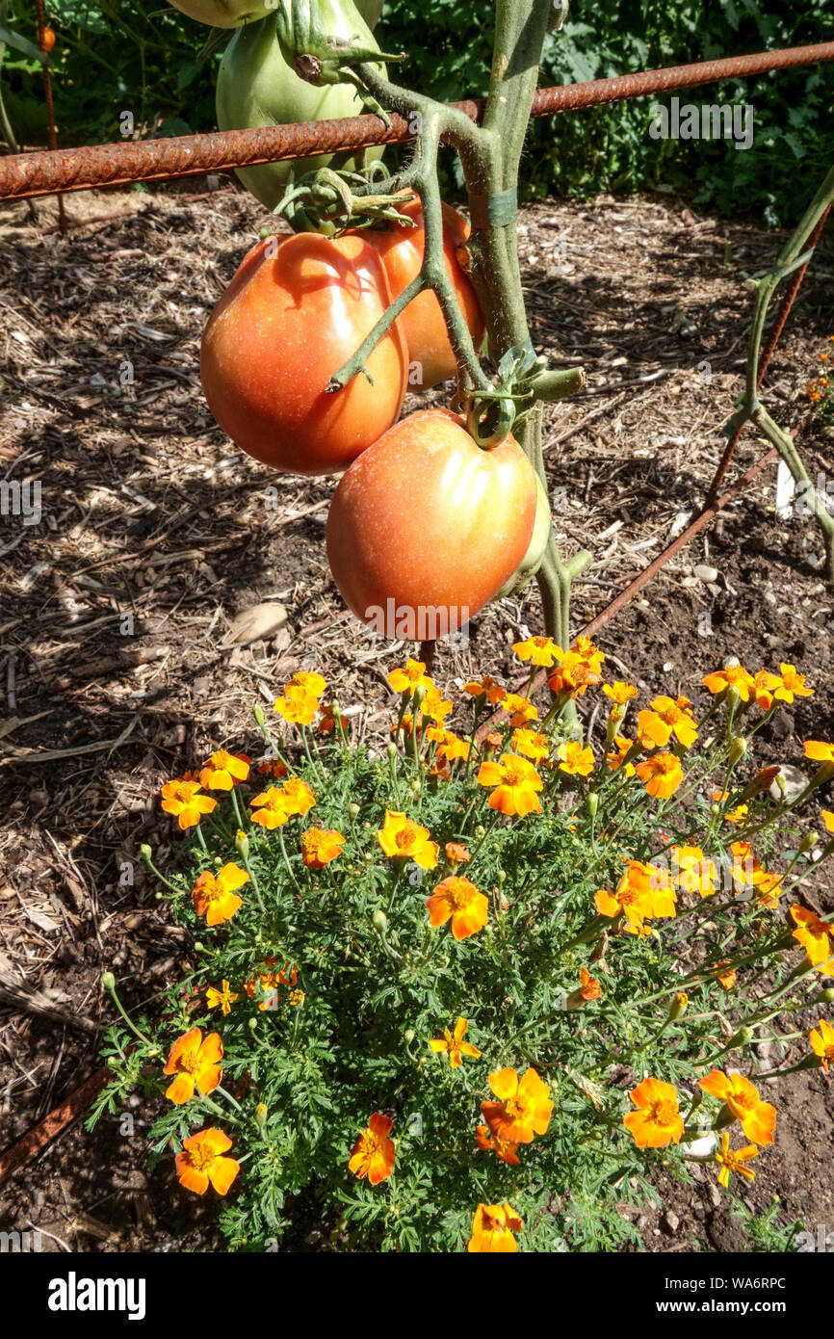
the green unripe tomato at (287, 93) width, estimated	2.8 inches.
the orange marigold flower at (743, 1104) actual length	1.3 inches.
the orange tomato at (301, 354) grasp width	3.0 inches.
